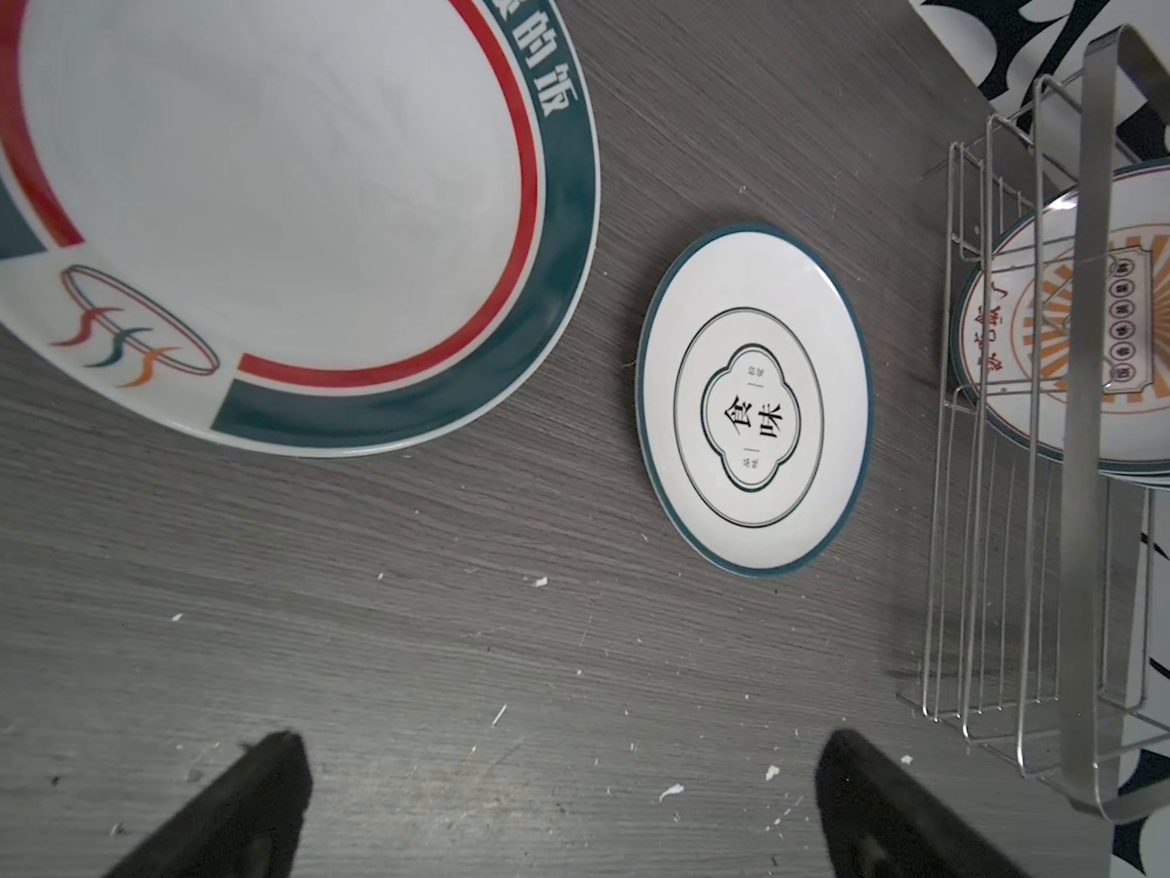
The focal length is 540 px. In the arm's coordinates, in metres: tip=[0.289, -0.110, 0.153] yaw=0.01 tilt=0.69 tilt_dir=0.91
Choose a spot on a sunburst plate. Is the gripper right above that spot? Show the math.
Sunburst plate: at (1140, 334)
Spot straight below the gripper: (390, 612)
Error right in the image ≈ 0.414 m
Error up in the image ≈ 0.132 m
Image right, in the arm's axes = (cos(yaw), sin(yaw)) = (cos(0.01), sin(0.01)) = (1.000, 0.010)
Image up, in the arm's axes = (-sin(yaw), cos(yaw)) = (-0.010, 1.000)
Move = error right × image right + error up × image up = 0.414 × (1.000, 0.010) + 0.132 × (-0.010, 1.000) = (0.413, 0.136) m
New position = tip + move = (0.289, -0.110) + (0.413, 0.136) = (0.702, 0.026) m
Length of the move = √(0.413² + 0.136²) = 0.435 m
Lined up (within 0.02 m)? 0.435 ≥ 0.02, so no
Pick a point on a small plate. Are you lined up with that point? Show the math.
Small plate: at (753, 398)
Spot straight below the gripper: (390, 612)
Error right in the image ≈ 0.201 m
Error up in the image ≈ 0.096 m
Image right, in the arm's axes = (cos(yaw), sin(yaw)) = (cos(0.01), sin(0.01)) = (1.000, 0.010)
Image up, in the arm's axes = (-sin(yaw), cos(yaw)) = (-0.010, 1.000)
Move = error right × image right + error up × image up = 0.201 × (1.000, 0.010) + 0.096 × (-0.010, 1.000) = (0.200, 0.098) m
New position = tip + move = (0.289, -0.110) + (0.200, 0.098) = (0.489, -0.012) m
Length of the move = √(0.200² + 0.098²) = 0.223 m
Lined up (within 0.02 m)? 0.223 ≥ 0.02, so no
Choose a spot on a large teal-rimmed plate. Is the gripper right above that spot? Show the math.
Large teal-rimmed plate: at (269, 185)
Spot straight below the gripper: (390, 612)
Error right in the image ≈ -0.048 m
Error up in the image ≈ 0.144 m
Image right, in the arm's axes = (cos(yaw), sin(yaw)) = (cos(0.01), sin(0.01)) = (1.000, 0.010)
Image up, in the arm's axes = (-sin(yaw), cos(yaw)) = (-0.010, 1.000)
Move = error right × image right + error up × image up = -0.048 × (1.000, 0.010) + 0.144 × (-0.010, 1.000) = (-0.049, 0.144) m
New position = tip + move = (0.289, -0.110) + (-0.049, 0.144) = (0.240, 0.034) m
Length of the move = √((-0.049)² + 0.144²) = 0.152 m
Lined up (within 0.02 m)? 0.152 ≥ 0.02, so no
